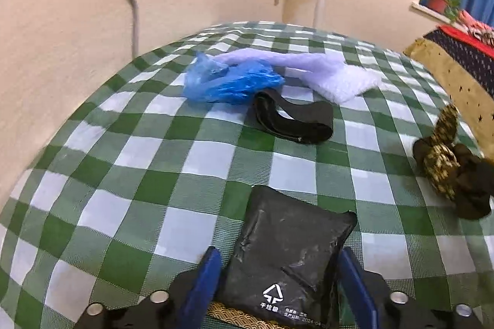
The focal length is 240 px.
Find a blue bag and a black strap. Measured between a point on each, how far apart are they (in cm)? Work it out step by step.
Blue bag: at (226, 81), depth ≈ 18.1 cm
Black strap: at (296, 121), depth ≈ 17.3 cm
Gap in the image plane ≈ 7.0 cm
Depth gap = 18.1 - 17.3 = 0.8 cm
Distance = sqrt(gap in the image plane^2 + depth gap^2) = sqrt(7.0^2 + 0.8^2) = 7.0 cm
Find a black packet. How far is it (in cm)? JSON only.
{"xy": [291, 259], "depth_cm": 11.8}
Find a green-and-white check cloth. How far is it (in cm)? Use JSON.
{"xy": [134, 186], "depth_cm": 13.9}
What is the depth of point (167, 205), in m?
0.135
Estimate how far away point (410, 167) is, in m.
0.184
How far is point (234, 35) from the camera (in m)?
0.342
